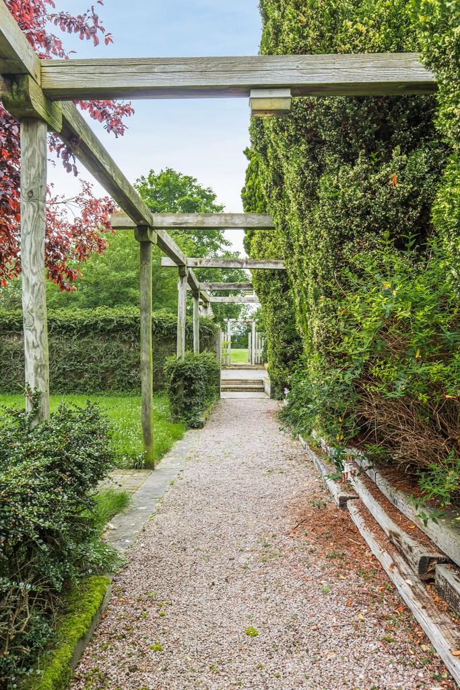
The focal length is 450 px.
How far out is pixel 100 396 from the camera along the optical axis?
1168cm

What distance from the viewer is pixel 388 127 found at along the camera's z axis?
3.68 metres

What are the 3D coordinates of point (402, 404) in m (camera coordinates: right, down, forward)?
(1.02, 0.35, 2.67)

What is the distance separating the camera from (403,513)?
120 inches

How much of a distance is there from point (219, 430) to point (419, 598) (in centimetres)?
580

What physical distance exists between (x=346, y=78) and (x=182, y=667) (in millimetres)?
3318

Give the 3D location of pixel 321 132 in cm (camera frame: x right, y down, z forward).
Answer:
(78, -182, 385)

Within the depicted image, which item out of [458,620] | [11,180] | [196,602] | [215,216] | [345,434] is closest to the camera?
[458,620]

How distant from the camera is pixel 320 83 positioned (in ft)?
9.11

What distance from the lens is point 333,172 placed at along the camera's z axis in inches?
149

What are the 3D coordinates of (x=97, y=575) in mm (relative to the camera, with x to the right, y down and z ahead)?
(-760, 1325, 2594)

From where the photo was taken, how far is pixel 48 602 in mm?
2137

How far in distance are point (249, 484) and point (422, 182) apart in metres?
3.39

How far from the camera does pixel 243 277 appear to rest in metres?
27.4

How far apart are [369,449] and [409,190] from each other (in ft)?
6.40

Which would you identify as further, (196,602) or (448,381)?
(196,602)

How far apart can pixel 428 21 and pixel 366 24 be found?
4.74 feet

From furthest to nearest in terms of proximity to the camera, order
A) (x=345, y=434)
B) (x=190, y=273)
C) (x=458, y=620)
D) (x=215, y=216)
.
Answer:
(x=190, y=273) → (x=215, y=216) → (x=345, y=434) → (x=458, y=620)

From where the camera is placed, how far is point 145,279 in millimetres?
5320

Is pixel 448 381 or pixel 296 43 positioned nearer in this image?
pixel 448 381

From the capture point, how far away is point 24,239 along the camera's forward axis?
2527mm

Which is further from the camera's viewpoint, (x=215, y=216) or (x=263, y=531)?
(x=215, y=216)

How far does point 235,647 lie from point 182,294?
7.13 m
